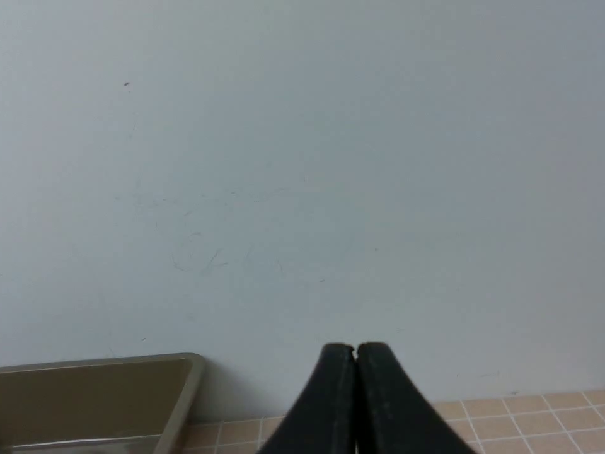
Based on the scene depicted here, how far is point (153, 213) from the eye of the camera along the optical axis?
0.627 m

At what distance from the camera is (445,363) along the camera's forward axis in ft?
2.180

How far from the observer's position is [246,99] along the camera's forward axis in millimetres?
586

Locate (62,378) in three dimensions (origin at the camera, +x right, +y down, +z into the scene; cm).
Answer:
(-27.2, 17.3, 66.8)

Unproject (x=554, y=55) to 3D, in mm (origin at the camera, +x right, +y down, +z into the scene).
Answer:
(248, -170, 556)

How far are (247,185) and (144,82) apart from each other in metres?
0.143

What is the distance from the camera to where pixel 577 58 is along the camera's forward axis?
0.556m

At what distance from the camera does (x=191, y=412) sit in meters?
0.696

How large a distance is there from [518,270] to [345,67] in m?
0.292

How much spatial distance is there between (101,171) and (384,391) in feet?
1.887

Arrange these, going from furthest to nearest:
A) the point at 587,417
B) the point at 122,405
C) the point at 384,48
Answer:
the point at 122,405
the point at 587,417
the point at 384,48

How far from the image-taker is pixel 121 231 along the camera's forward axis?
63.5cm

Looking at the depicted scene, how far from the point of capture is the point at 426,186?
60.2 cm

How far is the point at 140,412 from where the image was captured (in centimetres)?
67.4

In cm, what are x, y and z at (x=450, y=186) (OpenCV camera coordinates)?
(15.7, -4.3, 60.0)

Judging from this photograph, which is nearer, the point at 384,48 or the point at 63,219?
the point at 384,48

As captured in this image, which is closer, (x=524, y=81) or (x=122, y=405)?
(x=524, y=81)

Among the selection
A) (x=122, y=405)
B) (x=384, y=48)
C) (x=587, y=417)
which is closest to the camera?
(x=384, y=48)

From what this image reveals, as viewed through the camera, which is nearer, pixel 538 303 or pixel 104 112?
pixel 104 112

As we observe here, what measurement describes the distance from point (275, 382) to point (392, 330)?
15.4cm

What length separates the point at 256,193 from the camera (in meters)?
0.615

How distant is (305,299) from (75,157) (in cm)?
28.6
